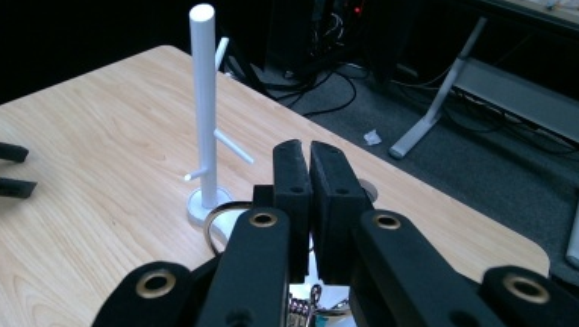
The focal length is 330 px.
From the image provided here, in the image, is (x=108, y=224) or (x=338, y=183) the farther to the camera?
(x=108, y=224)

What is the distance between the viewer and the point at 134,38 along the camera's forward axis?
108.7cm

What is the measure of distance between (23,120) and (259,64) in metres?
1.43

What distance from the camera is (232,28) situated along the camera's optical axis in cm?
151.3

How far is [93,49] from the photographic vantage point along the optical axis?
981 mm

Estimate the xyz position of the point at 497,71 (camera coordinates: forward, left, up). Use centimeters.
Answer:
(141.0, -88.2, 38.9)

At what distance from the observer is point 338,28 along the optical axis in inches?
75.16

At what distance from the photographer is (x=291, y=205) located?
0.08 meters

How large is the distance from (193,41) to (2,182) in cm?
31.3

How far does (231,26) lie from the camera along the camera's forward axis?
150.3 centimetres

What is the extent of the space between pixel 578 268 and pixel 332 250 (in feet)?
5.21

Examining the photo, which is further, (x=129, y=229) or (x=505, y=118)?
(x=505, y=118)

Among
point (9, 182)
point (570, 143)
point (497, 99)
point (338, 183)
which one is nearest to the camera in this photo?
point (338, 183)

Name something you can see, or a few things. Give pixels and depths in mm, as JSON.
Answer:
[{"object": "pegs", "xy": [234, 147], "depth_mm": 349}]

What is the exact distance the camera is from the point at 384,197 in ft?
1.60

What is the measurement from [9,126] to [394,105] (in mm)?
1699

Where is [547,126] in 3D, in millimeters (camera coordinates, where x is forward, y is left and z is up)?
(1403, -1080, 156)

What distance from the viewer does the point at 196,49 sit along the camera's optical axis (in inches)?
10.85
